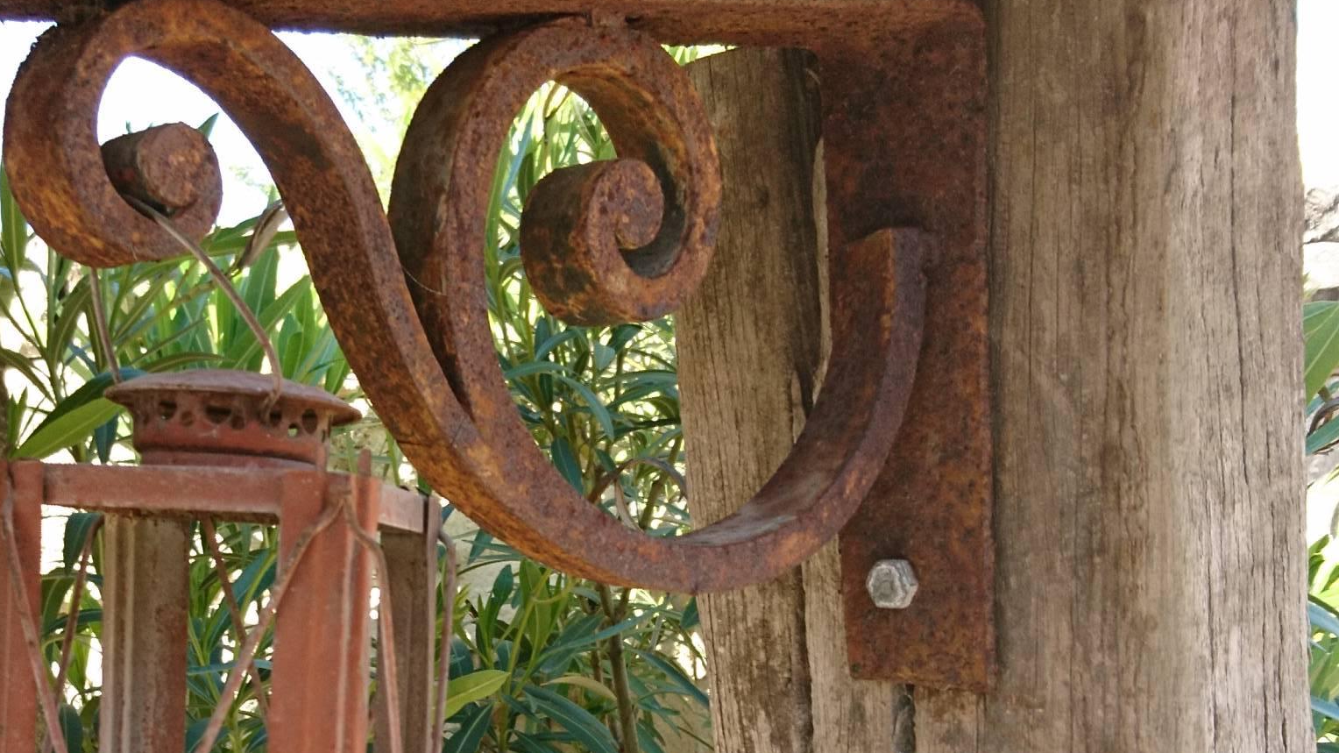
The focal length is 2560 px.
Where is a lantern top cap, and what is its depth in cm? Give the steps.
Location: (232, 416)
Opposite edges: (124, 407), (357, 420)
Span in the image = √((357 - 124)² + (420 - 407)²) = 233 px
True span ≈ 8.3 cm
Distance = focal length × true span / span in the image = 2560 × 8.3 / 233 = 91.2 cm
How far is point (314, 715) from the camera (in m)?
0.91
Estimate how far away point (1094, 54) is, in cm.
94.7
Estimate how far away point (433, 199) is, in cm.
84.3
